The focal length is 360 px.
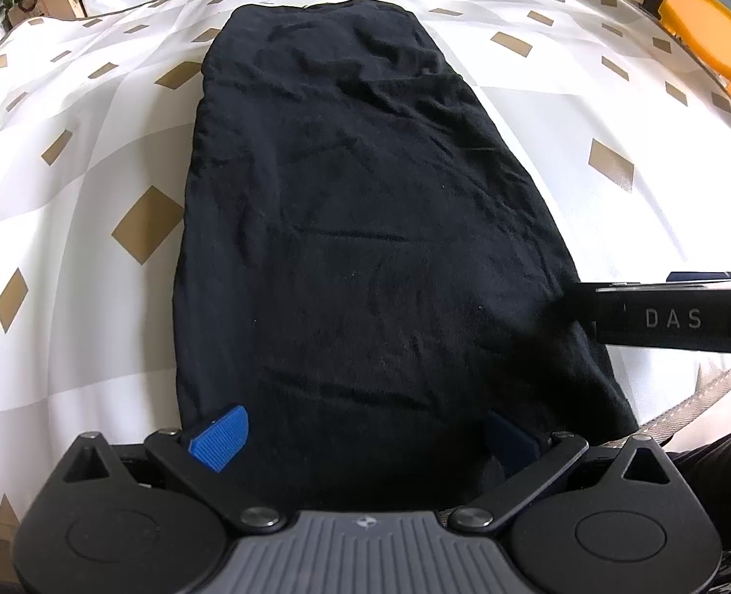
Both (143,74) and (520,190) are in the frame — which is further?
(143,74)

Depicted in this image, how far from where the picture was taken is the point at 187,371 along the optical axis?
14.4cm

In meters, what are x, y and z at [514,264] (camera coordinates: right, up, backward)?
(0.078, 0.018, -0.179)

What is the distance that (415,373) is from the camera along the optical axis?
0.508 feet

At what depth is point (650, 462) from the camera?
0.068 m

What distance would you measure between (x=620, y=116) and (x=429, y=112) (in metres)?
0.225

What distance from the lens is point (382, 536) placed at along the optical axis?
54 millimetres

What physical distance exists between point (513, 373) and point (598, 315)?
50 mm

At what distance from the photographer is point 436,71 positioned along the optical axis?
240mm

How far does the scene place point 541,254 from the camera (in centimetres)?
18.2

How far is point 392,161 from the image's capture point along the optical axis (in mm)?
207

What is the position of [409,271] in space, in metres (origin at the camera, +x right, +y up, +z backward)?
(0.021, 0.012, -0.176)

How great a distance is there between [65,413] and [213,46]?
27.9 cm

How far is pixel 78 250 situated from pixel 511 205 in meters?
0.279

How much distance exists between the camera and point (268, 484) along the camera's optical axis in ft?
0.445

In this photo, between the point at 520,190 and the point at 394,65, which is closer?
the point at 520,190

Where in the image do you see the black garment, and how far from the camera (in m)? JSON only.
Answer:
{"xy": [363, 220], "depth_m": 0.188}
